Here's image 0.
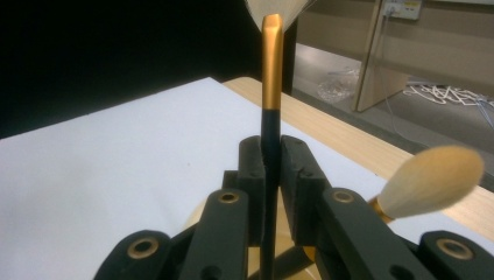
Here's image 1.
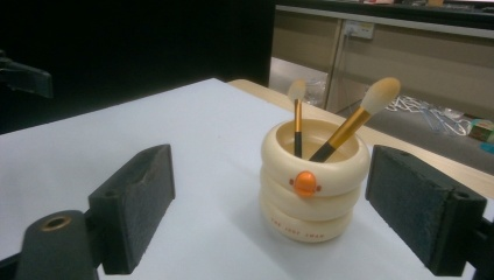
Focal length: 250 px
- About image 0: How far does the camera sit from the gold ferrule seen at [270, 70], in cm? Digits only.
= 8.4
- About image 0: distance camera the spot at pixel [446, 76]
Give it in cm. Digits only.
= 140.1
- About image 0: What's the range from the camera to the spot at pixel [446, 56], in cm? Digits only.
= 137.3
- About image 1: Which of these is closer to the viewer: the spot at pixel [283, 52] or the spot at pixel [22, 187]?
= spot at pixel [22, 187]
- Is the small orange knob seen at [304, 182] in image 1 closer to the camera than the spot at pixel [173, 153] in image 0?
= Yes
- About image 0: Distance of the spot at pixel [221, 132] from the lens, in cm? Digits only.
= 38.4
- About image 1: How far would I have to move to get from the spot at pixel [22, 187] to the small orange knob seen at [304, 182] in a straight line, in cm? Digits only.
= 35.3
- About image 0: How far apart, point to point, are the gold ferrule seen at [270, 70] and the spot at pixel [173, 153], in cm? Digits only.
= 28.7
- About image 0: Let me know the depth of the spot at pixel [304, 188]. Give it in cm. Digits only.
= 7.6
